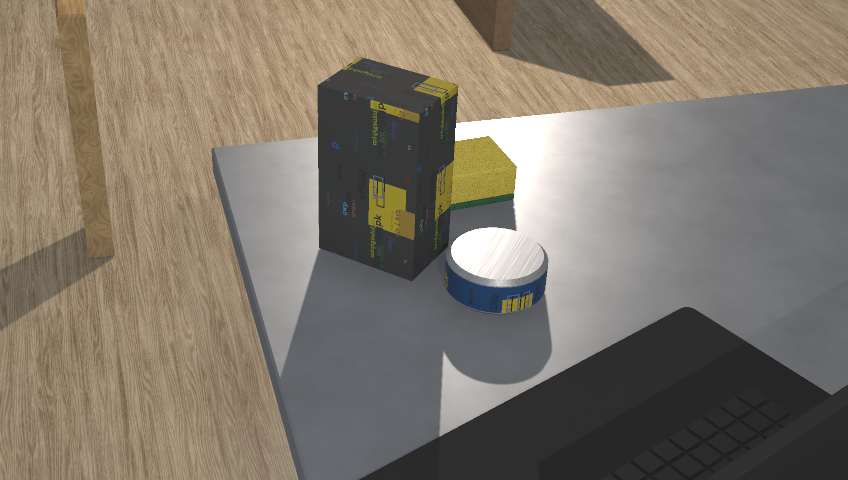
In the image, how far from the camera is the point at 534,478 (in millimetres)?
816

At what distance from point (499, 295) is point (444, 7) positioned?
2694 mm

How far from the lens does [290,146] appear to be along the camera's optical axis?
1207mm

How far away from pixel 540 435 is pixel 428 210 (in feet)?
0.776

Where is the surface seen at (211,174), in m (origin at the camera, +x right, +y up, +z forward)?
(-0.476, 0.147, 2.712)

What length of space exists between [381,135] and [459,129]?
0.981 ft

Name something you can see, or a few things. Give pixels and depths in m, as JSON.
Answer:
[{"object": "box", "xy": [385, 166], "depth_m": 0.976}]

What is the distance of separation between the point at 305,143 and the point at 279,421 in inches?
36.64

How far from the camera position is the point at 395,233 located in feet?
3.296

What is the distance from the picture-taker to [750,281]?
1.042 metres

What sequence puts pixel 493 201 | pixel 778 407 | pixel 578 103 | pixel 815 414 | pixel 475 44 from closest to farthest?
pixel 815 414 < pixel 778 407 < pixel 493 201 < pixel 578 103 < pixel 475 44

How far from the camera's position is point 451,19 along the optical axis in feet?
11.461

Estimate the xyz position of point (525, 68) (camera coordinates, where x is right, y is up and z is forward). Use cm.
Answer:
(27.1, 45.9, 323.9)

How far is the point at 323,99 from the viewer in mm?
975

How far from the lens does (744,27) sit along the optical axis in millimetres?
3531

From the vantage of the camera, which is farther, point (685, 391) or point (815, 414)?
point (685, 391)

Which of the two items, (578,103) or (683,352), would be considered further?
(578,103)

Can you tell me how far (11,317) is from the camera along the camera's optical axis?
7.383 ft
